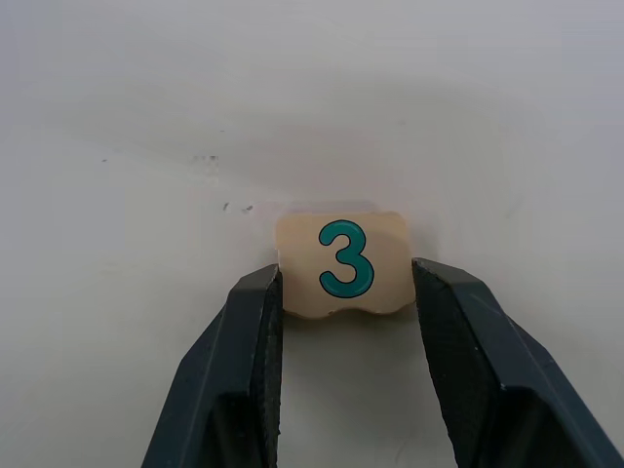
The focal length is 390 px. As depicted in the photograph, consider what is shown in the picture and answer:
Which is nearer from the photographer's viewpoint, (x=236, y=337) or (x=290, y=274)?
(x=236, y=337)

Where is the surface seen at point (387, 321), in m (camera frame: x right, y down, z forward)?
(0.020, 0.024, 0.104)

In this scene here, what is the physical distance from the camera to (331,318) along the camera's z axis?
0.104m

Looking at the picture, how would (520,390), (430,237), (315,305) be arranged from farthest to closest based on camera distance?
(430,237), (315,305), (520,390)

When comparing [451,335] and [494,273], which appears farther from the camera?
[494,273]

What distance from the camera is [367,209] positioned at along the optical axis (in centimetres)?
11.7

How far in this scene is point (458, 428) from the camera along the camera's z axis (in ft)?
0.226

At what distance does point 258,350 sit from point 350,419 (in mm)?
38

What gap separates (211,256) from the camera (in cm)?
11.1

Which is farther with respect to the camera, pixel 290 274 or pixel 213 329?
pixel 290 274

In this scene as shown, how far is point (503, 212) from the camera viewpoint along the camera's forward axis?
0.116 m

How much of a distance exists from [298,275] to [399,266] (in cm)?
2.5

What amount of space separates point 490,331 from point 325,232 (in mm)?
47

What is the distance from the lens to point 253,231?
113 millimetres

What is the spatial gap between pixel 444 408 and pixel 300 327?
0.042 meters

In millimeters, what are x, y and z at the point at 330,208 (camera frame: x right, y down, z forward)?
(6, -8, 118)

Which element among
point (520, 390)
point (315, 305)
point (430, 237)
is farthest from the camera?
point (430, 237)

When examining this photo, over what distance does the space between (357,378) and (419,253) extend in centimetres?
4.0

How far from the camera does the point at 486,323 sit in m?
0.066

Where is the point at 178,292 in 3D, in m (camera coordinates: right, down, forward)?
(-0.037, 0.016, 0.106)

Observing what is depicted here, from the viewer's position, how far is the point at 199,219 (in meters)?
0.116

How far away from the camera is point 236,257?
110 mm
